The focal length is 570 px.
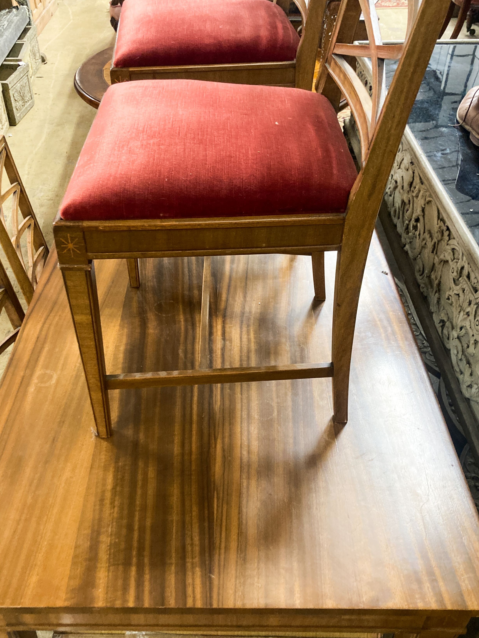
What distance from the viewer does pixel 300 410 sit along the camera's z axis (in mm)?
1105

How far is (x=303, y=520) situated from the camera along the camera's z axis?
938 millimetres

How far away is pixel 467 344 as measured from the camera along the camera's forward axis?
1.22 meters

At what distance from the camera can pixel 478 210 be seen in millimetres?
1310

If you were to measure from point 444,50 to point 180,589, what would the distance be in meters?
2.04

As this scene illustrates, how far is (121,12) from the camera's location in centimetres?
137

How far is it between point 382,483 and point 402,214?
34.6 inches

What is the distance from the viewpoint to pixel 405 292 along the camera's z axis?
1.66m

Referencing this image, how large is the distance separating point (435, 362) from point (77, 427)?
34.4 inches

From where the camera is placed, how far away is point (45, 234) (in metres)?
2.15

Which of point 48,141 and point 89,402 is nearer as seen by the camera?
point 89,402

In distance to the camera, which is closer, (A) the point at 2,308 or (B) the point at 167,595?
(B) the point at 167,595

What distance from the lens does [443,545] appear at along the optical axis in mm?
911

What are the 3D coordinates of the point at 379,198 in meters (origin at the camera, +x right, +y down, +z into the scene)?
(0.20, -0.17, 0.81)

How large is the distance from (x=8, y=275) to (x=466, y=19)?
410 cm

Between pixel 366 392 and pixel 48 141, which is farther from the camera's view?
pixel 48 141

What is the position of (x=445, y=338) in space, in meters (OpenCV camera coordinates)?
(0.47, 0.05, 1.33)

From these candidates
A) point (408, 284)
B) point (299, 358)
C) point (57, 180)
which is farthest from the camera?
point (57, 180)

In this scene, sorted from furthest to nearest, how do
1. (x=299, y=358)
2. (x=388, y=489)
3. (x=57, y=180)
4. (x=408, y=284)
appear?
(x=57, y=180), (x=408, y=284), (x=299, y=358), (x=388, y=489)

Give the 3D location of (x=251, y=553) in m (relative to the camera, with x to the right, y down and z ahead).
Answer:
(0.02, 0.37, 0.89)

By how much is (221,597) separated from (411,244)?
41.7 inches

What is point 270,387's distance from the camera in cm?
115

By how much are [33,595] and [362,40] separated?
2.57 metres
